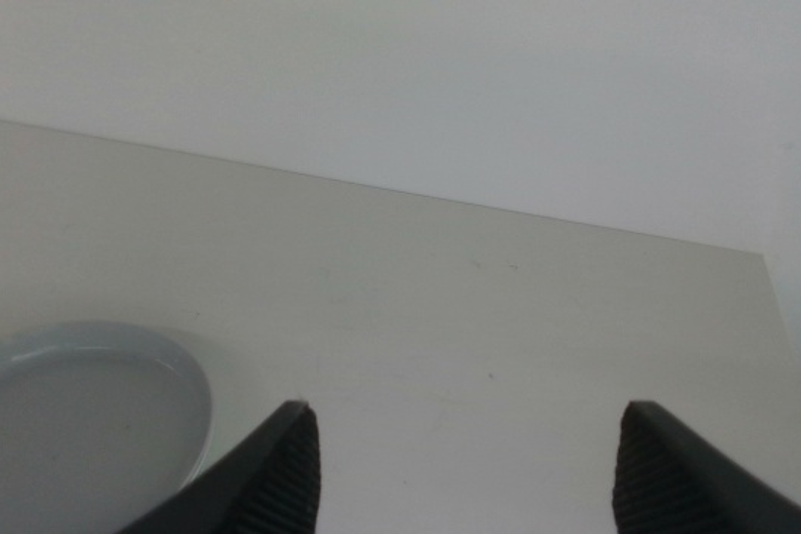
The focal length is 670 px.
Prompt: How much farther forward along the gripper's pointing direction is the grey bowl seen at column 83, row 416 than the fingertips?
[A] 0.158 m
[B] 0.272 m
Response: [B] 0.272 m

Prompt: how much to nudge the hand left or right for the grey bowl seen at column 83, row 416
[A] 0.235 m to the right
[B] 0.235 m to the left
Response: [B] 0.235 m to the left

